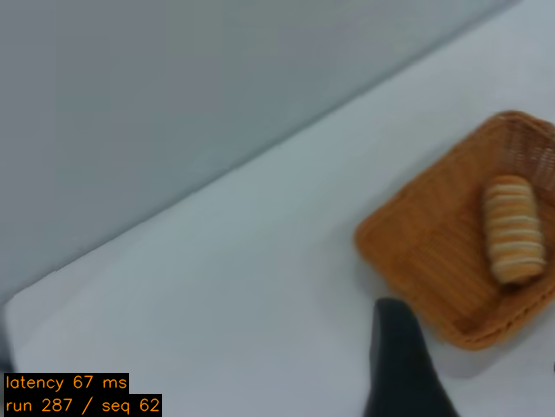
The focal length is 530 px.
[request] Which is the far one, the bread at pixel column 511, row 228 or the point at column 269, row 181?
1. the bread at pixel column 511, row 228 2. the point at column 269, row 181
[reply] 2
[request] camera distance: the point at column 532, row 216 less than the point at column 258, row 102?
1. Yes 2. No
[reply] 1
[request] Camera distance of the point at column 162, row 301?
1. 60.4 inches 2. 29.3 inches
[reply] 2
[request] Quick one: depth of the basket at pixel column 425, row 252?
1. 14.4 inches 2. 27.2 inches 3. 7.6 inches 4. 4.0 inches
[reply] 2
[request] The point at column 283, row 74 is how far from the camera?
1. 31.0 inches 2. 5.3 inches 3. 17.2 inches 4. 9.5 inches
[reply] 1
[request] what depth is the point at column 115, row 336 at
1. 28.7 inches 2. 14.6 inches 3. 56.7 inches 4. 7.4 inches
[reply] 1
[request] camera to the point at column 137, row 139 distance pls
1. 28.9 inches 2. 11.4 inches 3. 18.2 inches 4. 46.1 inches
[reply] 1
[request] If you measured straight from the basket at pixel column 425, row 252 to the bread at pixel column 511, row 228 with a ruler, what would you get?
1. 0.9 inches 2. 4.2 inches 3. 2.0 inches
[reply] 2
